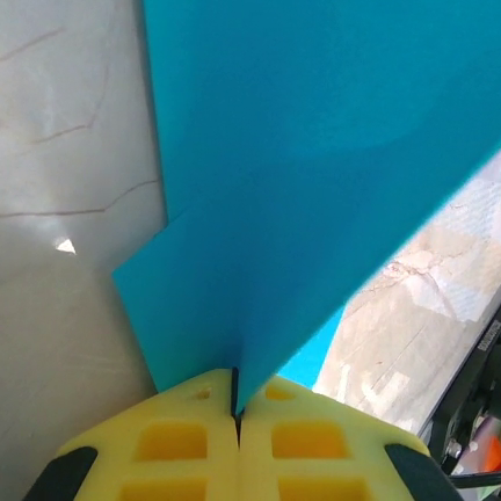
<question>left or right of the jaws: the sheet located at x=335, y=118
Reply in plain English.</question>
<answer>The sheet located at x=335, y=118 lies to the gripper's right.</answer>
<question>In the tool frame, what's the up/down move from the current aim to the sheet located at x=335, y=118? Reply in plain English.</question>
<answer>The up/down move of the end effector in its own frame that lines it up with the sheet located at x=335, y=118 is 58 millimeters up.</answer>
